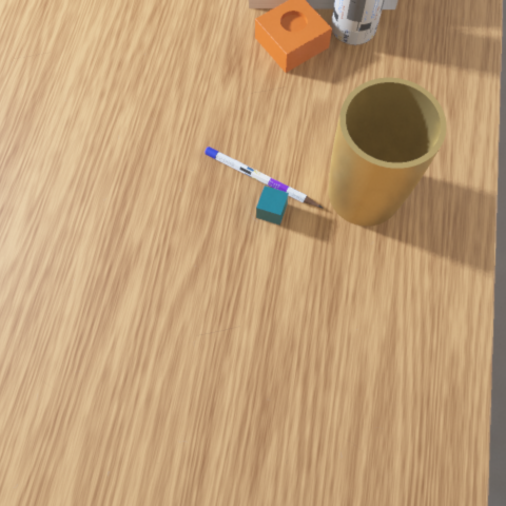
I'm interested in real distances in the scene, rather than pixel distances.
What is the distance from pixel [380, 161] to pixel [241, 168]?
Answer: about 7.1 in
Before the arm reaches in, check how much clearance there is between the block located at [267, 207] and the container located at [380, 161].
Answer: about 1.6 in
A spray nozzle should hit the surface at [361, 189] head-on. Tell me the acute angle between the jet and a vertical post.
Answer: about 88°
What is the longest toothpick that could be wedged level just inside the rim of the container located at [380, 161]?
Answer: about 3.1 in
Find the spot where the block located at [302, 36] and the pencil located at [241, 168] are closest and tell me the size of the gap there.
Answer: about 5.1 in
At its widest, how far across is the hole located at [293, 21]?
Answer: about 1.2 in
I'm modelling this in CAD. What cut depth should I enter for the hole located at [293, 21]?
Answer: about 0.2 in
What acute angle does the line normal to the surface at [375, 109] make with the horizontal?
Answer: about 1°
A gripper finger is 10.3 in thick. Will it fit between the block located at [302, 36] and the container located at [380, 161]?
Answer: nope
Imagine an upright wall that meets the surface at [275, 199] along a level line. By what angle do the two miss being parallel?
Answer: about 90°
